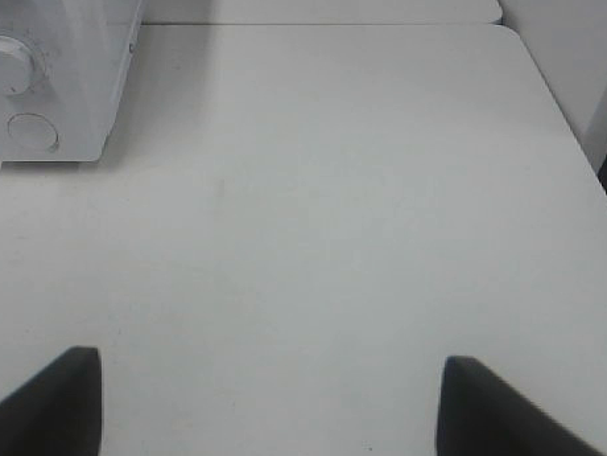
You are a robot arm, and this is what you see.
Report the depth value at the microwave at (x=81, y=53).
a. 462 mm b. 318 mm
a. 462 mm
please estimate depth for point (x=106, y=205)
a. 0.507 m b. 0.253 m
a. 0.507 m
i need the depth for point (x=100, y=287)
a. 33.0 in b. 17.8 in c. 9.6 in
b. 17.8 in
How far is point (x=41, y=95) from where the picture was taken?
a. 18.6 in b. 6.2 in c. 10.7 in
a. 18.6 in
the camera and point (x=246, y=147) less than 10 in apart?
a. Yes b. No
b. No
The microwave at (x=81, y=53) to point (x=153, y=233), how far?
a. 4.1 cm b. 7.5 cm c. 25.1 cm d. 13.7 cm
d. 13.7 cm
